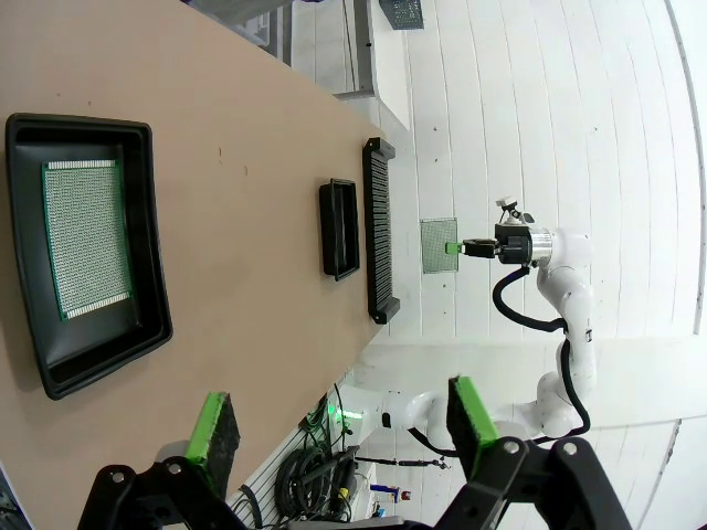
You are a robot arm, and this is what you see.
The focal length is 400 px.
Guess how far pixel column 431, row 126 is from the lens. roughly 2080 mm
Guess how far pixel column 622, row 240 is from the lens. roughly 1813 mm
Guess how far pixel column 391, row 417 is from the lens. roughly 1126 mm
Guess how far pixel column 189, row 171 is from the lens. roughly 387 mm
